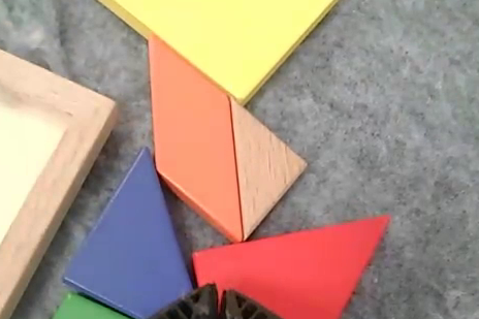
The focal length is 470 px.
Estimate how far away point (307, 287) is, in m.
0.149
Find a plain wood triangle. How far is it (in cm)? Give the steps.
Position in the image: (263, 168)
Edges: (237, 167), (304, 161)
Size in pixels = sqrt((304 - 237)**2 + (167 - 161)**2) = 67 px
Actual size ~ 2.3 cm
Distance = focal length * actual size / size in pixels = 470 * 2.3 / 67 = 16.1 cm
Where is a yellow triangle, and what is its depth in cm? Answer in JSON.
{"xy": [222, 19], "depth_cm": 16.3}
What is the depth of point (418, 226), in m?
0.166
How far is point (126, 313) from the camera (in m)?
0.136
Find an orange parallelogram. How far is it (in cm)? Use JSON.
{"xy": [193, 132], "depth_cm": 15.3}
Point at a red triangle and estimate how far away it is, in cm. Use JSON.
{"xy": [305, 272], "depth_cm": 15.0}
